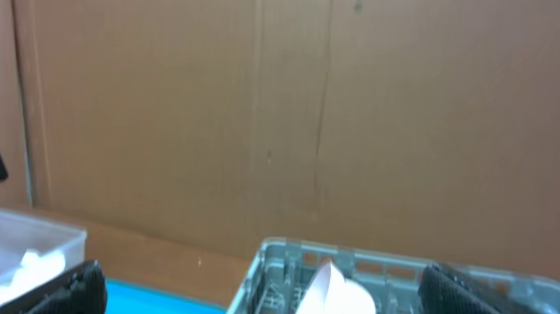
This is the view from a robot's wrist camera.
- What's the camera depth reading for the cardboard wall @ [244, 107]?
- about 69.3cm
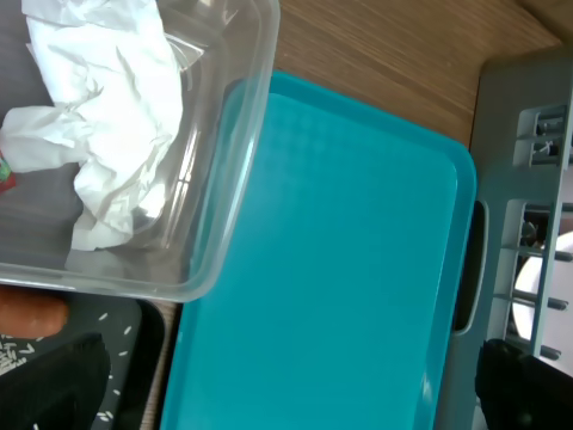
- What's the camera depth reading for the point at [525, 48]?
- about 48.9cm
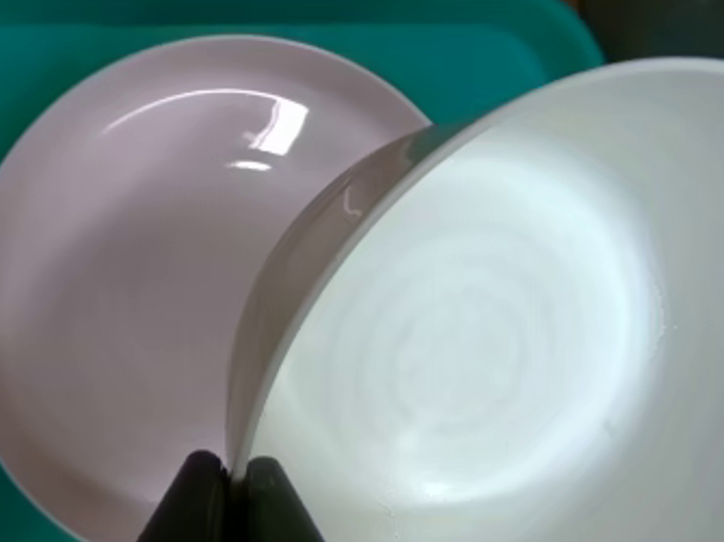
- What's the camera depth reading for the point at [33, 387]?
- about 22.5cm
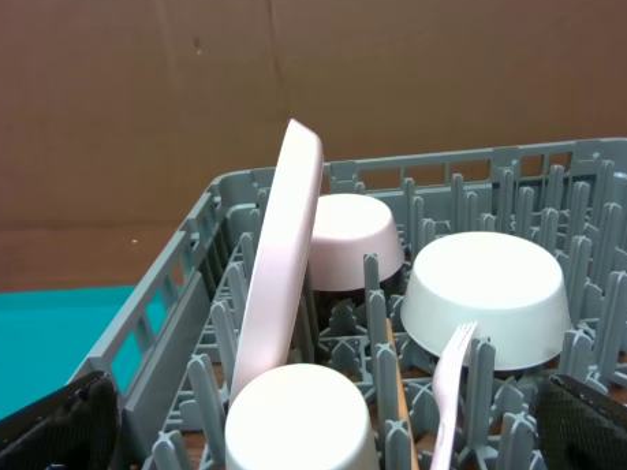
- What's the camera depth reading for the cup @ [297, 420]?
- about 16.6cm
